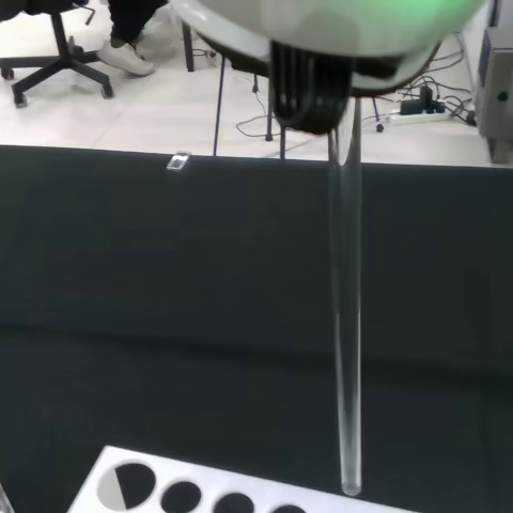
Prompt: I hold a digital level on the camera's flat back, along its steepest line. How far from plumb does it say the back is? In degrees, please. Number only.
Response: 36

